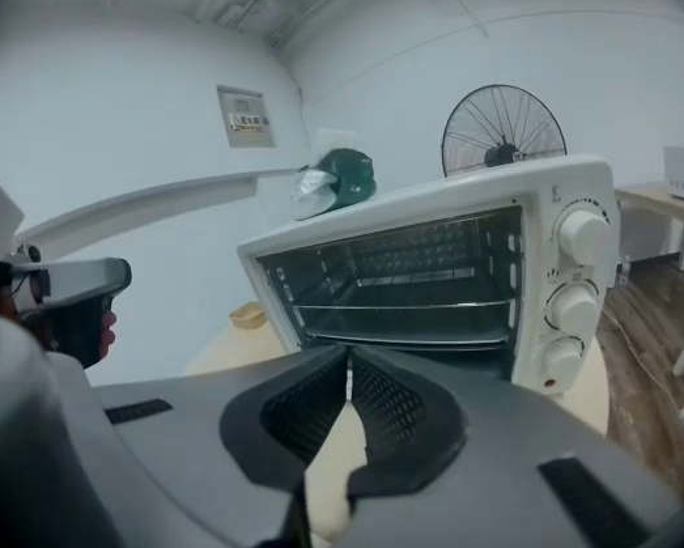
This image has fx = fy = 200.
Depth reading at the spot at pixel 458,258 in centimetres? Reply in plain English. It's about 37.6 cm away.
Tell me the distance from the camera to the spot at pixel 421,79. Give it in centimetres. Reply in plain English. 103.4 cm or so.
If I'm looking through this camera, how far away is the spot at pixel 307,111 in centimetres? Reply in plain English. 161.7 cm, roughly.
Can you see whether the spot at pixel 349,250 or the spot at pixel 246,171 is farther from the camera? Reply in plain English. It's the spot at pixel 246,171.
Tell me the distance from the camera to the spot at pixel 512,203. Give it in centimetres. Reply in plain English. That's 11.3 cm.
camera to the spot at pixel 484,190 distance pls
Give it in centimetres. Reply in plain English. That's 11.5 cm.
